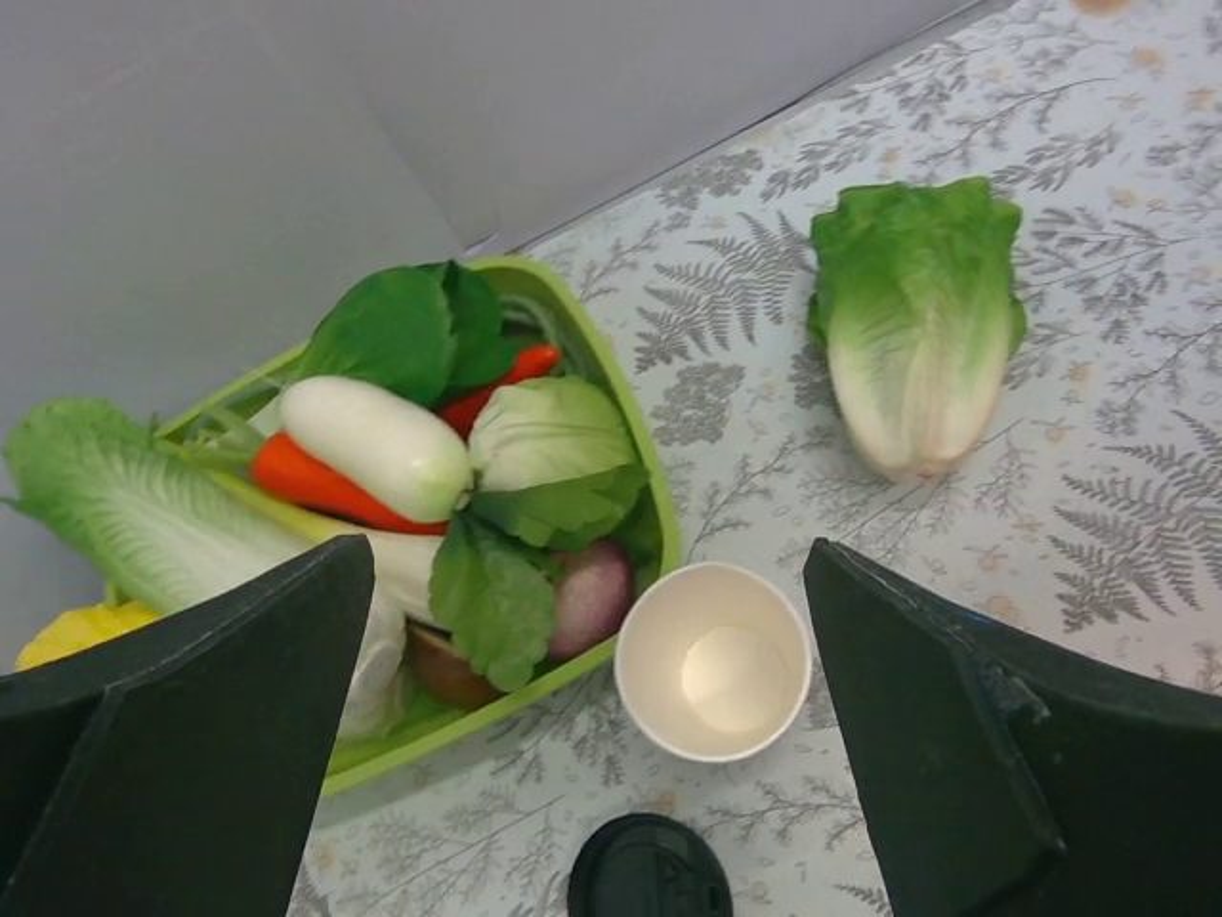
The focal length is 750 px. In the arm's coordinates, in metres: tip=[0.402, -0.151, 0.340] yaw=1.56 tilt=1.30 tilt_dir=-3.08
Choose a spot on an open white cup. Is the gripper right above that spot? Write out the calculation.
Open white cup: at (713, 660)
Spot straight below the gripper: (725, 710)
Gap right in the image ≈ -0.001 m
Gap up in the image ≈ 0.021 m
Image right, in the arm's axes = (cos(yaw), sin(yaw)) = (cos(1.56), sin(1.56)) = (0.011, 1.000)
Image up, in the arm's axes = (-sin(yaw), cos(yaw)) = (-1.000, 0.011)
Move = gap right × image right + gap up × image up = -0.001 × (0.011, 1.000) + 0.021 × (-1.000, 0.011) = (-0.021, -0.001) m
Goal = tip + move = (0.402, -0.151) + (-0.021, -0.001) = (0.381, -0.152) m
Length of the move = √((-0.021)² + (-0.001)²) = 0.021 m
Lined up (within 0.02 m)? 0.021 ≥ 0.02, so no
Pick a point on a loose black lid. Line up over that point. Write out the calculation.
Loose black lid: at (650, 874)
Spot straight below the gripper: (725, 710)
Gap right in the image ≈ -0.045 m
Gap up in the image ≈ -0.084 m
Image right, in the arm's axes = (cos(yaw), sin(yaw)) = (cos(1.56), sin(1.56)) = (0.011, 1.000)
Image up, in the arm's axes = (-sin(yaw), cos(yaw)) = (-1.000, 0.011)
Move = gap right × image right + gap up × image up = -0.045 × (0.011, 1.000) + (-0.084) × (-1.000, 0.011) = (0.084, -0.046) m
Goal = tip + move = (0.402, -0.151) + (0.084, -0.046) = (0.486, -0.197) m
Length of the move = √(0.084² + (-0.046)²) = 0.096 m
Lined up before moving (within 0.02 m)? 0.096 ≥ 0.02, so no
